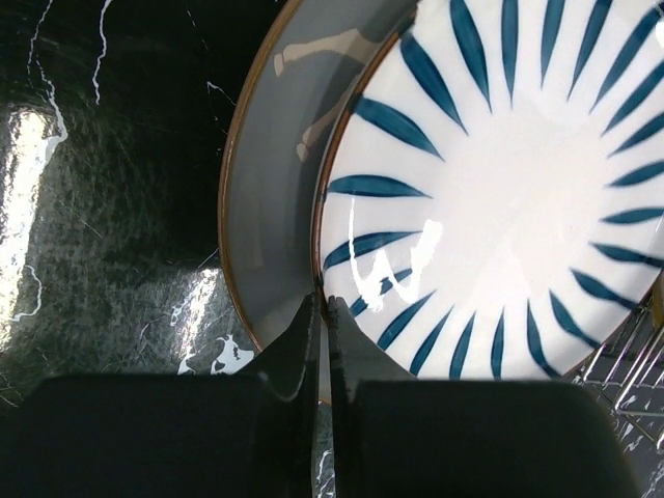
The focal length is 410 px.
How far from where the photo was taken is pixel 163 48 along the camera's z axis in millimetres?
132

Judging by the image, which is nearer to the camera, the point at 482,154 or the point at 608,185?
the point at 482,154

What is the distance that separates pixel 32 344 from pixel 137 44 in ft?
0.37

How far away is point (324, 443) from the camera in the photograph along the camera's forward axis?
0.761 feet

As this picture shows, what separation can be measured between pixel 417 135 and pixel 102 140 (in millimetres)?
109

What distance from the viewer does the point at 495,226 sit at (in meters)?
0.18

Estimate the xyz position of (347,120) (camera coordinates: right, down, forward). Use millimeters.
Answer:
(4, -43, 131)

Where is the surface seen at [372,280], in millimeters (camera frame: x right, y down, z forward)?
(16, 11, 165)

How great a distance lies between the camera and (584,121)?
0.573ft

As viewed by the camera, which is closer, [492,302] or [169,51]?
[169,51]

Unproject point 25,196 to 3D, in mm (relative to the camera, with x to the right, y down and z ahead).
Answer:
(-101, -18, 130)

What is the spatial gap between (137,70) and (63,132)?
0.102ft

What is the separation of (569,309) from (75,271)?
0.760 feet

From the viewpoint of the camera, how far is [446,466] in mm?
38

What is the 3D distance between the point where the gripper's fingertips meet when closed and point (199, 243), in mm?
57

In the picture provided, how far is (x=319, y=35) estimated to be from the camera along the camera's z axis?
0.11 metres

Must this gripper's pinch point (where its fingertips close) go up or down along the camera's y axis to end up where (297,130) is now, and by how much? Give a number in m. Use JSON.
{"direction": "up", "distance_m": 0.056}

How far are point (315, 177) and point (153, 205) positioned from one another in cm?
6.3

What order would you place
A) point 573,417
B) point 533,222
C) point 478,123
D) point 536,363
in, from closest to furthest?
point 573,417, point 478,123, point 533,222, point 536,363

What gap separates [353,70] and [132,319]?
12.5cm

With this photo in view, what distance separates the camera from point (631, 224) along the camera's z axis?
0.21 metres

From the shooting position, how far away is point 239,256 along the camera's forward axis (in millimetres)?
129

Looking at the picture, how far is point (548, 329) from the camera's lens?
0.708ft

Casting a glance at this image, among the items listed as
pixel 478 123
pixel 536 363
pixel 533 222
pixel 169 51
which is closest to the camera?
pixel 169 51

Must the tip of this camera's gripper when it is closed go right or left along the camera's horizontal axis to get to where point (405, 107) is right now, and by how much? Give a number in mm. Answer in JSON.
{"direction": "right", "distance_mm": 27}

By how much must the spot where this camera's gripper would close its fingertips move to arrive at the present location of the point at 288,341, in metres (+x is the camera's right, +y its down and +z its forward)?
(-0.009, 0.003, -0.047)

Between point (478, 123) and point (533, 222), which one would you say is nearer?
point (478, 123)
